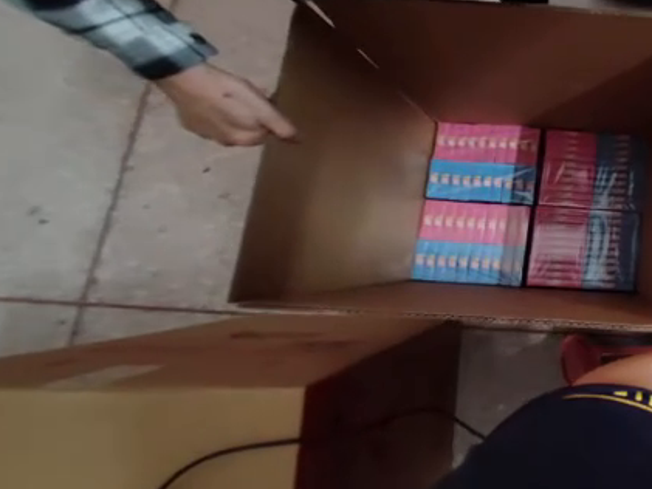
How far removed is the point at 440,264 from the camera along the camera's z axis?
0.941 meters

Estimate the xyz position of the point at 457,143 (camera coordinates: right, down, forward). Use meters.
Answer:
(0.213, -0.246, 0.921)

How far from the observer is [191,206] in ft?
4.636

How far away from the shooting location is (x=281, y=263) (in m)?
0.604

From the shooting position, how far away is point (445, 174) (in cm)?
93.1

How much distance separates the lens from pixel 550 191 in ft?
2.709

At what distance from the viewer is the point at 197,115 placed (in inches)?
21.18

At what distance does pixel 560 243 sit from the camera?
0.834m

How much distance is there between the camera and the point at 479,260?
0.907m

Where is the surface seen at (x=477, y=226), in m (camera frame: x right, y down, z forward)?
(0.246, -0.040, 0.908)

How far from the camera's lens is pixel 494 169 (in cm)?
88.4

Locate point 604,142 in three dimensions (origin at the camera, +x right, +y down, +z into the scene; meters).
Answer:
(0.473, -0.255, 0.823)
